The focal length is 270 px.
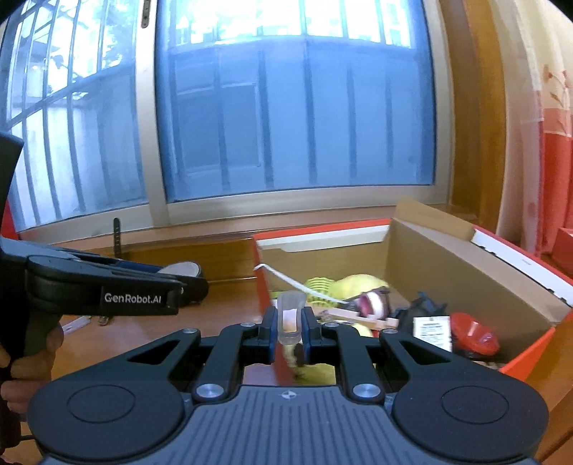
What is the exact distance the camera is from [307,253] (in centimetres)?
42.1

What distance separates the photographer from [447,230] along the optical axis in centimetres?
47.3

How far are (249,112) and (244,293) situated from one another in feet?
1.22

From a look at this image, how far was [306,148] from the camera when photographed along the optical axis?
0.55 meters

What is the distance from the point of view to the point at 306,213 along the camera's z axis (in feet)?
1.85

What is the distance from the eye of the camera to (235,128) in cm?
51.9

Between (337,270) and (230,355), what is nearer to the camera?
(230,355)

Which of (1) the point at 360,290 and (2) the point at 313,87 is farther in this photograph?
(2) the point at 313,87

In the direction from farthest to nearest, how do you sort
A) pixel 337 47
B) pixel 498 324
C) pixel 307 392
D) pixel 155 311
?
pixel 337 47, pixel 498 324, pixel 155 311, pixel 307 392

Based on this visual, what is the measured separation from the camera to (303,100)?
513 millimetres

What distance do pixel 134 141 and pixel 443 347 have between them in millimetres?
683

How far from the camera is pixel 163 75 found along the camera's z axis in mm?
442

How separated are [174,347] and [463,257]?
335mm

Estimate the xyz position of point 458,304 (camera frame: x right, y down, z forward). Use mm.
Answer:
(219, 70, 292)

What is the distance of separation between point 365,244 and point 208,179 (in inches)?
13.97

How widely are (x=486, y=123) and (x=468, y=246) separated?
316mm

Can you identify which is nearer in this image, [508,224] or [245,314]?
[245,314]

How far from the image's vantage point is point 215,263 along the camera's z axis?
48.4cm

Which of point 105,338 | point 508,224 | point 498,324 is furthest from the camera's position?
point 508,224

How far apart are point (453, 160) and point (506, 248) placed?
0.916ft

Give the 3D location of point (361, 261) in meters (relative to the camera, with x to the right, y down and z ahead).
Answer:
(0.125, 0.019, 0.450)

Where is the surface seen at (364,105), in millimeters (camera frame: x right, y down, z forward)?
(171, -329, 527)

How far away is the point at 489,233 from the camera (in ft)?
1.49
